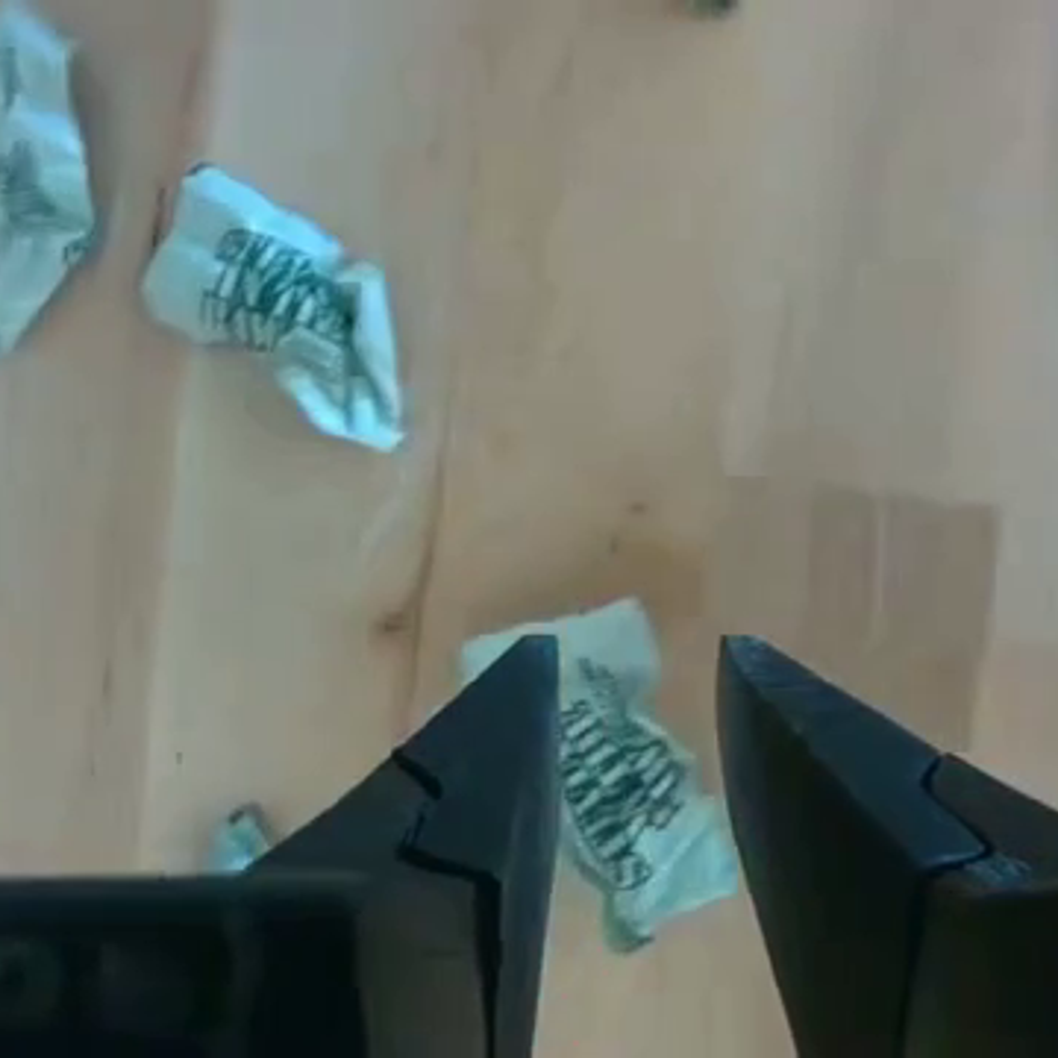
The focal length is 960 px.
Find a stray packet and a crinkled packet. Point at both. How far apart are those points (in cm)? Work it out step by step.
Stray packet: pixel (257, 283), depth ≈ 14.4 cm
Crinkled packet: pixel (7, 69), depth ≈ 14.9 cm
Difference across the image ≈ 5.4 cm
Depth difference = 14.9 - 14.4 = 0.5 cm
Total distance = √(difference across the image² + depth difference²) = √(5.4² + 0.5²) = 5.4 cm
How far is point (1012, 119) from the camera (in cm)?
14.2
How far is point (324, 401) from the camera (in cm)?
14.4
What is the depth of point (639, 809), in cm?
15.0
